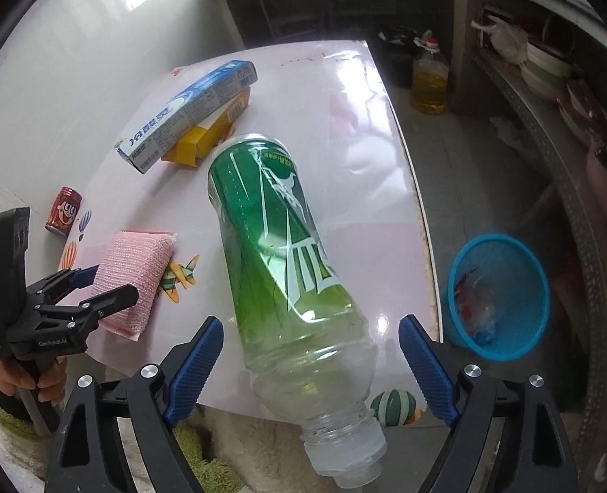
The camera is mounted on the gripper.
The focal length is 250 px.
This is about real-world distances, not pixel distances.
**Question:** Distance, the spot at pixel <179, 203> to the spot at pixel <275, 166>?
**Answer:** 13.2 cm.

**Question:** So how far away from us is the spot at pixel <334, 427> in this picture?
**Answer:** 9.6 cm.

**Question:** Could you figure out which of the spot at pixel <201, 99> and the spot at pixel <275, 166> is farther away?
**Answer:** The spot at pixel <201, 99>.

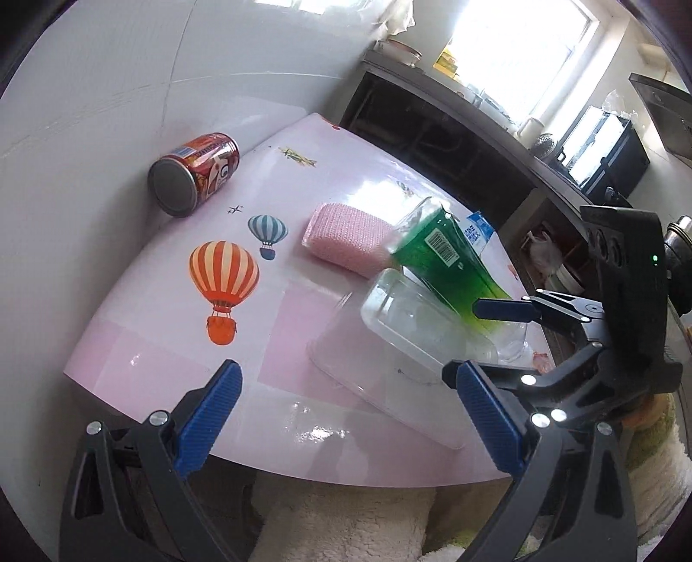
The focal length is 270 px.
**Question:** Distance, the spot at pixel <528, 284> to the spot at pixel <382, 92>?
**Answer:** 123.0 cm.

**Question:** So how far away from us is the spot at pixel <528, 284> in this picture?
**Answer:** 88.0 cm.

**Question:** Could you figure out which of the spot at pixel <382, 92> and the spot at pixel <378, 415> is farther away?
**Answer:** The spot at pixel <382, 92>.

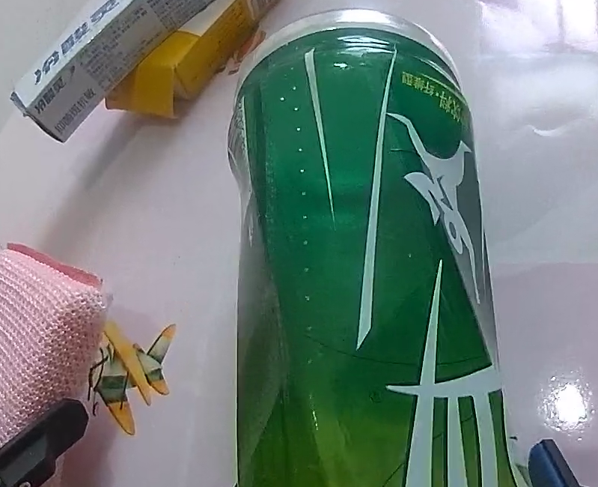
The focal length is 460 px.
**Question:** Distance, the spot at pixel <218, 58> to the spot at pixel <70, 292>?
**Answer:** 14.3 cm.

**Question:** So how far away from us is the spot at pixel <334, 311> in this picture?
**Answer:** 8.3 cm.

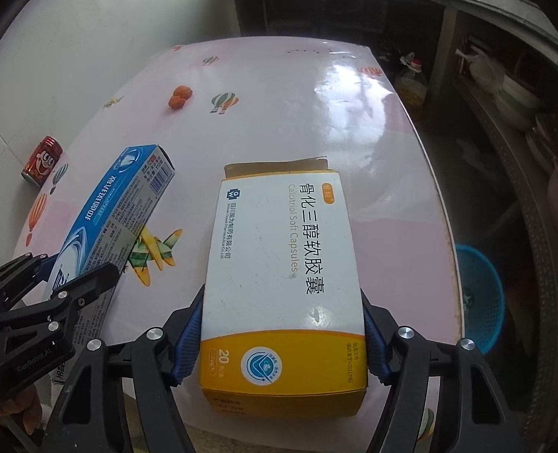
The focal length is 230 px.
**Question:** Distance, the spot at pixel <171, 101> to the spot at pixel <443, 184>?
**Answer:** 86.3 cm.

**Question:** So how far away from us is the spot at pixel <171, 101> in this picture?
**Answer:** 24.4 cm.

